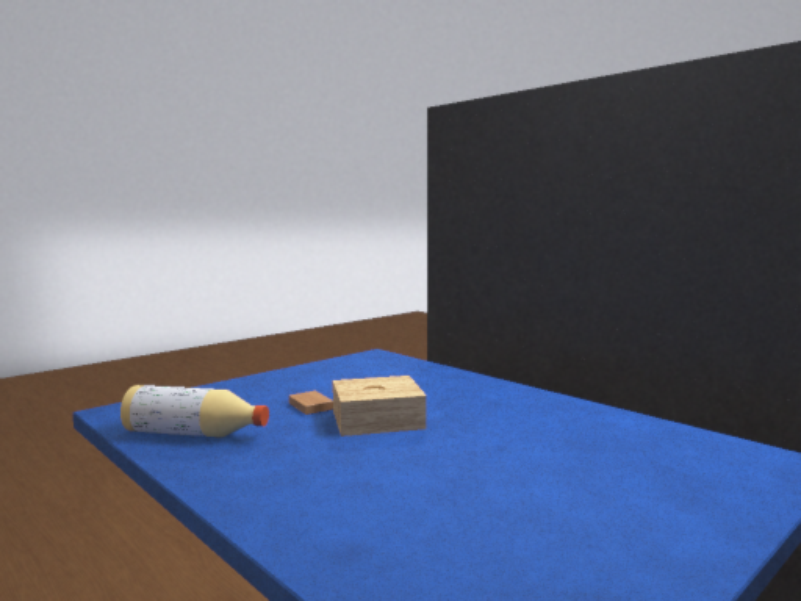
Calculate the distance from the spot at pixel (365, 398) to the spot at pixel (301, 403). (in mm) 154 millimetres
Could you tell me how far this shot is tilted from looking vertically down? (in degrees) 82°
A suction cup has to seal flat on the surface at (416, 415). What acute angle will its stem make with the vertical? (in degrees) 90°
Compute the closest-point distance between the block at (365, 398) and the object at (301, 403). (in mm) 10 millimetres
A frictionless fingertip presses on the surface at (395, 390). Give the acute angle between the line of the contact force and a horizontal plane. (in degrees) 89°
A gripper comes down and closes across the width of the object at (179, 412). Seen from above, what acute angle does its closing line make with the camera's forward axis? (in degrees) 11°
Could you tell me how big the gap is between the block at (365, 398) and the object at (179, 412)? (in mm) 103 millimetres
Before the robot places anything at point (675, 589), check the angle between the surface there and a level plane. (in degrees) 0°
